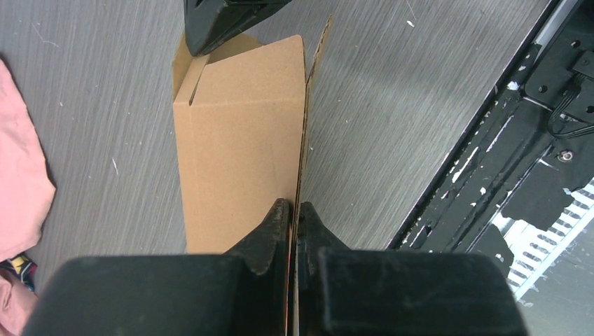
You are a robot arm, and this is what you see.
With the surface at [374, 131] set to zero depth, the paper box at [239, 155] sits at -16.4 cm.
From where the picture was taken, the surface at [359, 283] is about 3.2 cm away.
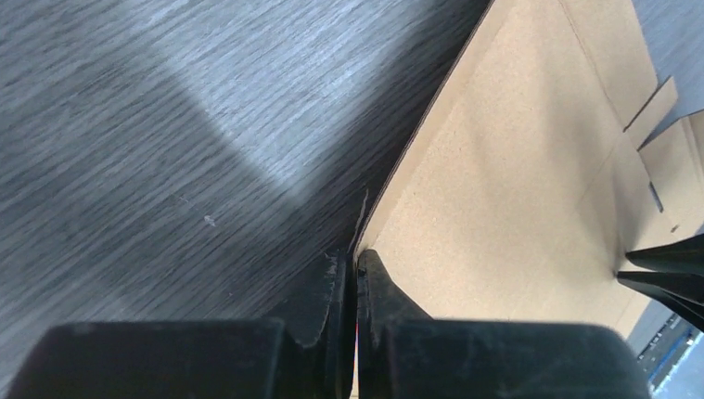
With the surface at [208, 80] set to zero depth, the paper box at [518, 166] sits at 8.3 cm.
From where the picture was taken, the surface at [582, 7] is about 18.3 cm away.
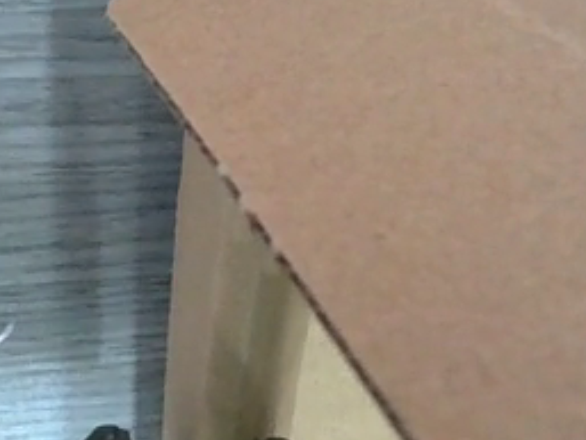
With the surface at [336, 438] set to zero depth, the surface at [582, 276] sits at -10.2 cm.
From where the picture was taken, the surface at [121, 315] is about 15.9 cm away.
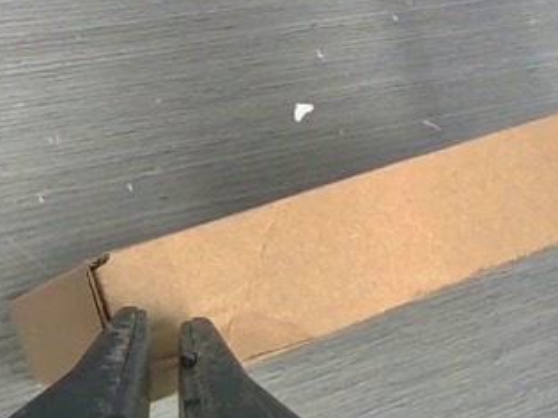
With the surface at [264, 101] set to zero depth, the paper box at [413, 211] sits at -14.0 cm.
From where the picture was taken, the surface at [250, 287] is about 15.9 cm away.
